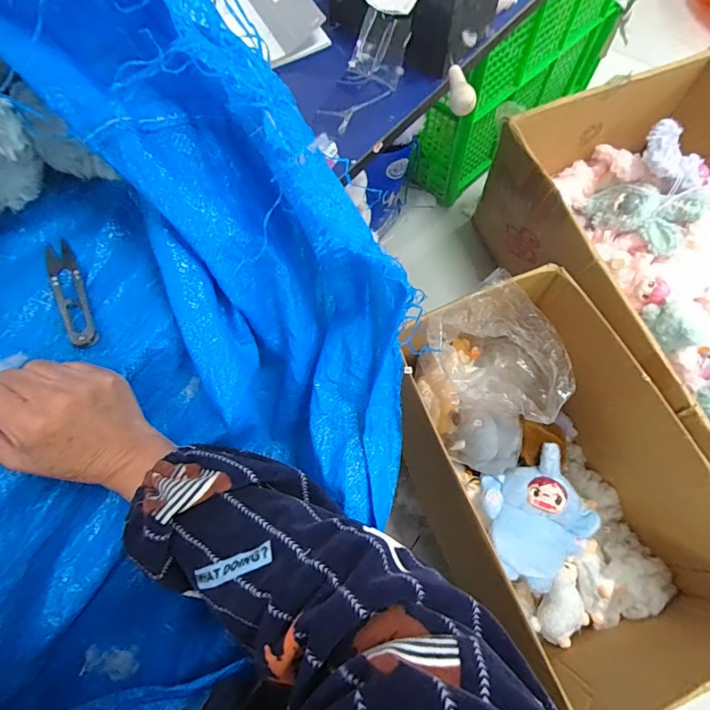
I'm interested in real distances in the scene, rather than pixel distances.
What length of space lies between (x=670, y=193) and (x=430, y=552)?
84.2 centimetres

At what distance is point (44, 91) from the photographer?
289mm

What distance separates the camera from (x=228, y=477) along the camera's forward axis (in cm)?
29.0

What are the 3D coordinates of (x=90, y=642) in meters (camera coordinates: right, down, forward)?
(-0.254, 0.277, 0.402)

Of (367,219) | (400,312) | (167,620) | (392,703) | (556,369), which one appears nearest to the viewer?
(392,703)

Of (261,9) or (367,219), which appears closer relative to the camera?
(261,9)

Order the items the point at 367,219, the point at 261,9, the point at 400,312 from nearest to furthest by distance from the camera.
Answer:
the point at 400,312, the point at 261,9, the point at 367,219

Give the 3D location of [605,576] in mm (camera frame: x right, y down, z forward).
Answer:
(408, 361, 661)

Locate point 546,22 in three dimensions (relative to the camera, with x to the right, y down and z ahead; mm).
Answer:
(341, -589, 747)

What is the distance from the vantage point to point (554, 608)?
2.155 feet

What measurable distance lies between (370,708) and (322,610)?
0.210 feet

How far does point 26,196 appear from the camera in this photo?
360 mm

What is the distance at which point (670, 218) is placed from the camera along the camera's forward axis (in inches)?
31.68

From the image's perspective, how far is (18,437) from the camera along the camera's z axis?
0.261 meters

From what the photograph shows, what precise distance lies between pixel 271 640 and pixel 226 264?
0.846 feet

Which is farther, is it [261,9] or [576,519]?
[576,519]

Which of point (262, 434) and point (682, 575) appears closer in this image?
point (262, 434)

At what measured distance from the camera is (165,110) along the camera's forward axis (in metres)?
0.313

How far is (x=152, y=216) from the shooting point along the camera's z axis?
32.6 cm

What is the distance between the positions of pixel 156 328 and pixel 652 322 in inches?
31.89

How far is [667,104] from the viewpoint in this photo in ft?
2.842

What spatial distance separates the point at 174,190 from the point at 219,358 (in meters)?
0.125

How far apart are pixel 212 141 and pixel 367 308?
17.7 cm
